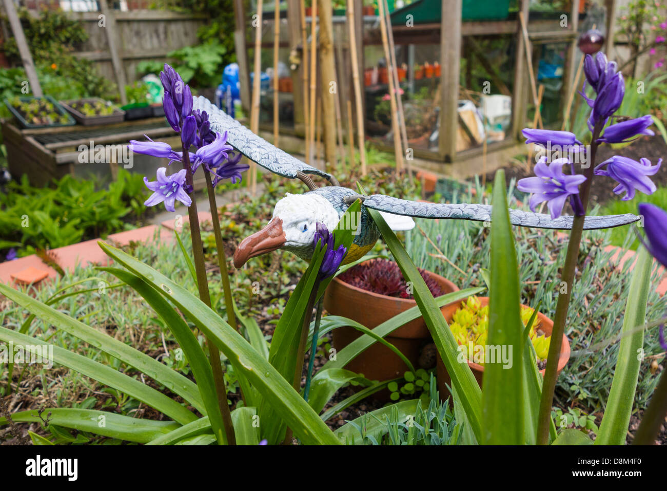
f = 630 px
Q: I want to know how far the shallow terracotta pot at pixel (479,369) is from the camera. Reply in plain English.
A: From where the picture was taken, the shallow terracotta pot at pixel (479,369) is about 0.734 m away.
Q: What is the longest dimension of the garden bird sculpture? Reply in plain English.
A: Lengthwise, the garden bird sculpture comes in at around 0.447 m.
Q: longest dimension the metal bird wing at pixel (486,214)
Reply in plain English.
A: Based on the photo, the length of the metal bird wing at pixel (486,214) is estimated at 0.240 m.
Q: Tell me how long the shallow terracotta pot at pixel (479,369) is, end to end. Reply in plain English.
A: The real-world length of the shallow terracotta pot at pixel (479,369) comes to approximately 0.164 m.
